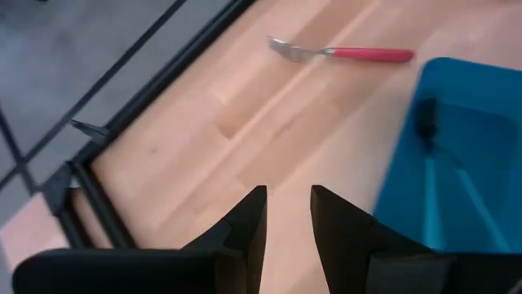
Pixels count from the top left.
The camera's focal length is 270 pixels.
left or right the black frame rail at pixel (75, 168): Left
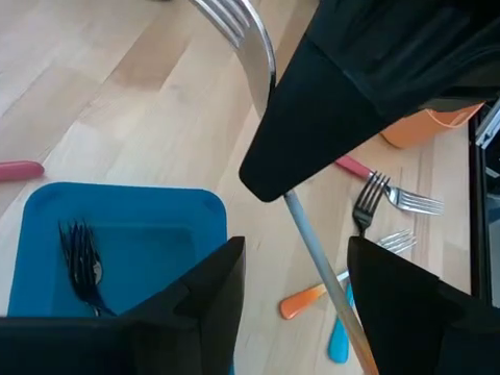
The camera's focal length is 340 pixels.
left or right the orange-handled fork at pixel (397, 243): Right
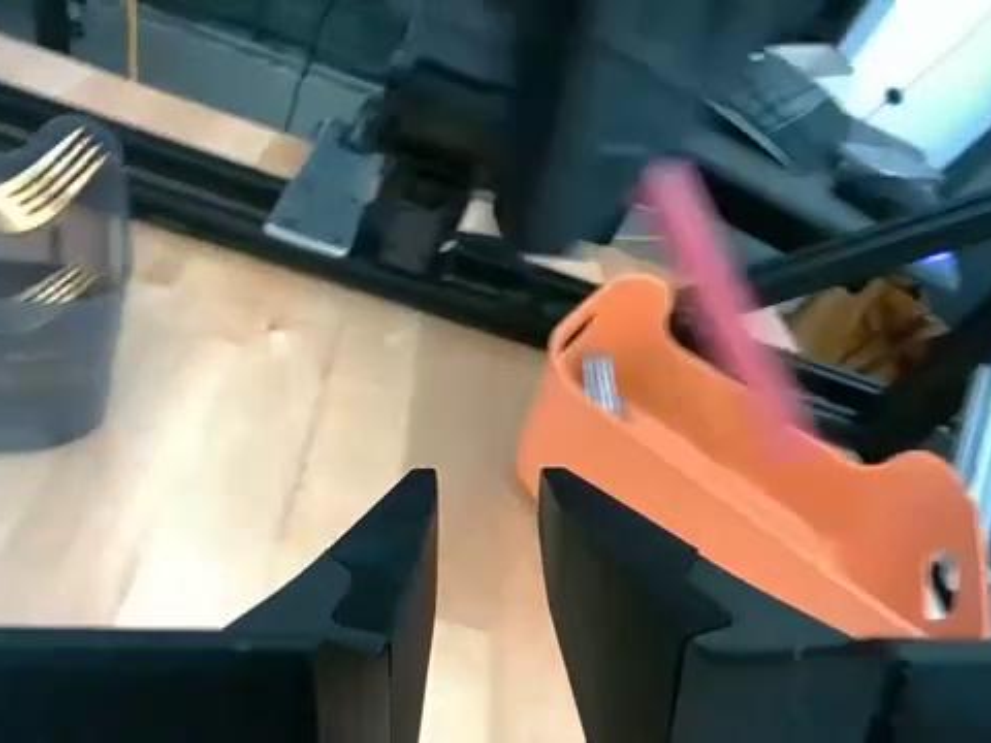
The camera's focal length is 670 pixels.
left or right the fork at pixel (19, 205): Left
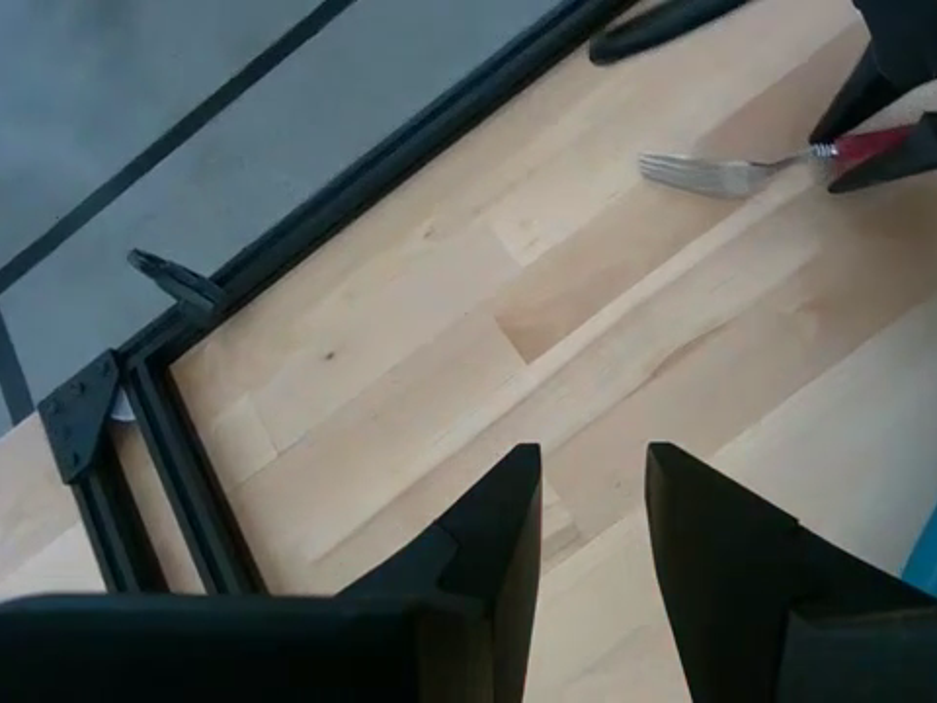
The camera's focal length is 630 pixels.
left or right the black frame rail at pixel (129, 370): Left
